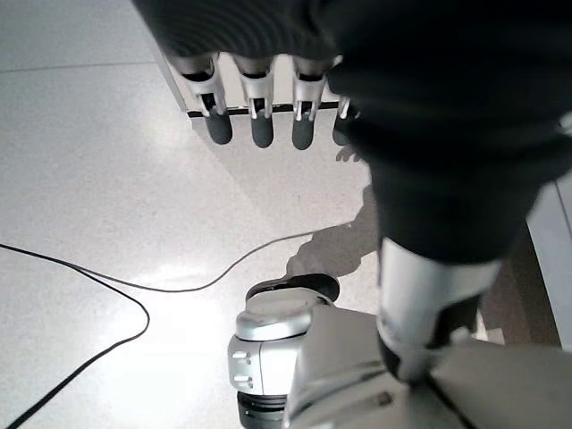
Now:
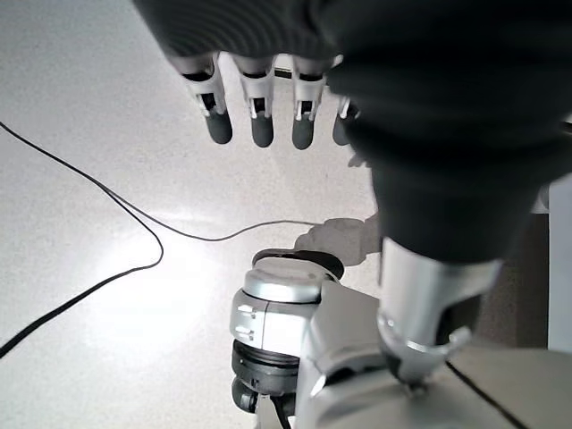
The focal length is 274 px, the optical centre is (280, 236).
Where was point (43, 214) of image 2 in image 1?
[20, 312]
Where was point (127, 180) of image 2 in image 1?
[100, 254]
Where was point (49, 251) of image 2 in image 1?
[34, 348]
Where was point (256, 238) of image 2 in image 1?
[245, 277]
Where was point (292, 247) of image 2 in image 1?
[284, 274]
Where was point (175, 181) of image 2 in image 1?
[149, 242]
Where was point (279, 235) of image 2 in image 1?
[267, 268]
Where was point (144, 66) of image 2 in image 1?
[93, 138]
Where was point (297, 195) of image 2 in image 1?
[274, 223]
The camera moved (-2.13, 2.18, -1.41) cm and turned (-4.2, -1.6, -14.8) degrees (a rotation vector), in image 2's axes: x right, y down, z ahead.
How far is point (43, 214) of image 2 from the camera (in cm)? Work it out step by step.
In image 1: (20, 312)
Lens distortion: too large to triangulate
Depth ≈ 63.4 cm
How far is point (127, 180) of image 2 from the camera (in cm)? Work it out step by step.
In image 1: (100, 254)
Lens distortion: small
With the camera's turn undone = (100, 254) rotated by (4.2, 1.6, 14.8) degrees = (114, 189)
Parallax in x = 114 - 127 = -13 px
Pixels from centre = 114 - 280 = -166 px
Depth = (focal length × move right - pixels from centre × move ahead) / parallax = (274 × (-2.13) - (-166) × (-1.41)) / (-13) = (-583.62 - 234.06) / (-13) = -817.68 / (-13) = 62.9 cm
